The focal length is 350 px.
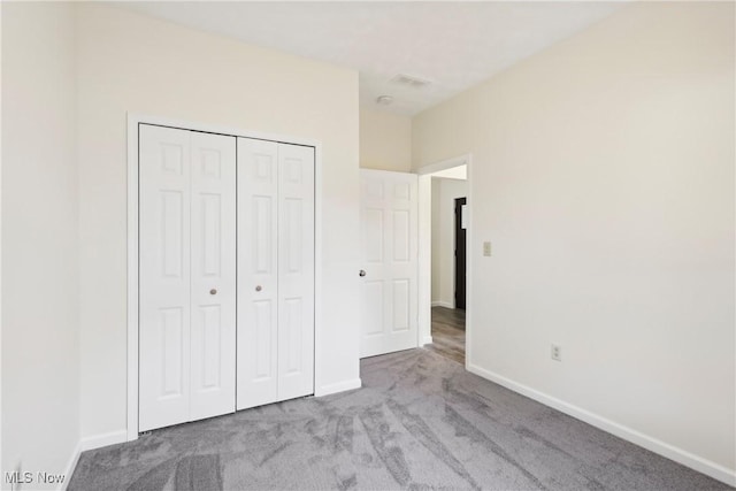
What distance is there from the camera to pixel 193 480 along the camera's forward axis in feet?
5.95

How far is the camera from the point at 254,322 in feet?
8.43

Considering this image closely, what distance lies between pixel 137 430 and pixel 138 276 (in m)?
0.95

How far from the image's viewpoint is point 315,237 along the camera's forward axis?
2797mm

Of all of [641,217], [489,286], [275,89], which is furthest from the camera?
[489,286]

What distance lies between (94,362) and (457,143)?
131 inches

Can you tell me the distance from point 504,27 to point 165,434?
3441mm

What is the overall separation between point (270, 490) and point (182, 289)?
1.31 metres

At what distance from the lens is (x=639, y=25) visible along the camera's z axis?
2.12m

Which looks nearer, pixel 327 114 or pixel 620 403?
pixel 620 403

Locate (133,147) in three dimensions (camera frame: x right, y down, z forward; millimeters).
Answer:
(-1435, -599, 2168)

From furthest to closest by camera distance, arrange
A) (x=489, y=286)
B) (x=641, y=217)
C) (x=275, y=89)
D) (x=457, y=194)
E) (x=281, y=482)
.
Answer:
1. (x=457, y=194)
2. (x=489, y=286)
3. (x=275, y=89)
4. (x=641, y=217)
5. (x=281, y=482)

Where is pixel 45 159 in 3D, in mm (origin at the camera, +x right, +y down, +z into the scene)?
(-1399, -374, 1534)

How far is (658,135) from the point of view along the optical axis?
205 centimetres

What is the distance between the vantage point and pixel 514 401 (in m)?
2.71

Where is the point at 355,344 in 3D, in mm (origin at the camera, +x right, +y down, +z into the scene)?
(-102, 836, 2988)

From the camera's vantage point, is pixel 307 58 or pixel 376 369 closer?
pixel 307 58

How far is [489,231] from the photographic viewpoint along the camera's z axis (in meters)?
3.17

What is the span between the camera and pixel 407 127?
4.15 meters

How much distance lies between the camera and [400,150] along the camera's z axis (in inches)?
162

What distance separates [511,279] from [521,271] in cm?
13

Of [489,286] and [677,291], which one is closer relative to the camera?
[677,291]

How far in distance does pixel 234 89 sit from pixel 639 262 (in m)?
2.88
